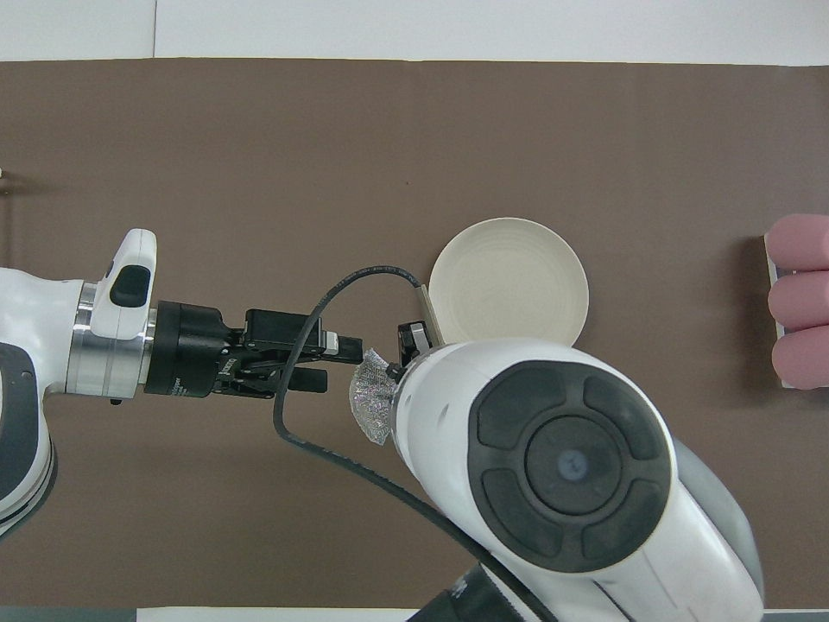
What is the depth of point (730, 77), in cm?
89.5
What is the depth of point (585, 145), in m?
0.89
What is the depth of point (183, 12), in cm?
91.3
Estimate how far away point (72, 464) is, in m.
0.83
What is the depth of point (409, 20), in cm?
91.5
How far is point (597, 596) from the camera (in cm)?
23.1
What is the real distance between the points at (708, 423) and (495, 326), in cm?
33.2
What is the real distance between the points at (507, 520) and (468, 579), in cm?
9.2
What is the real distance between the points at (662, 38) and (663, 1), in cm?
6.1
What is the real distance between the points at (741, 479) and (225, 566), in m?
0.73
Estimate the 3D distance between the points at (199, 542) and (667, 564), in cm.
75.2
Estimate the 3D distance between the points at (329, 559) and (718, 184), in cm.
78.3
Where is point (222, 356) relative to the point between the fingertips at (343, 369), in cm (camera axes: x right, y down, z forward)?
-8.9, -1.7, -6.7
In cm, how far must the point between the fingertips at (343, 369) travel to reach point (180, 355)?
14.5
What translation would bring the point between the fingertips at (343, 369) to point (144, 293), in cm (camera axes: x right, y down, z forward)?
-13.1, -6.5, -11.1
